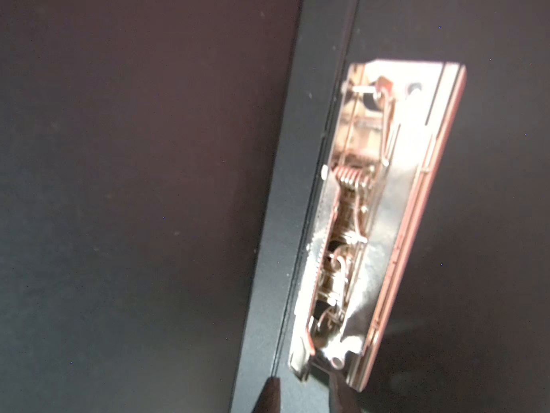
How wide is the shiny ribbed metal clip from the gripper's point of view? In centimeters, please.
3.2 cm
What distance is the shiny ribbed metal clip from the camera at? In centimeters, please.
7.5 cm
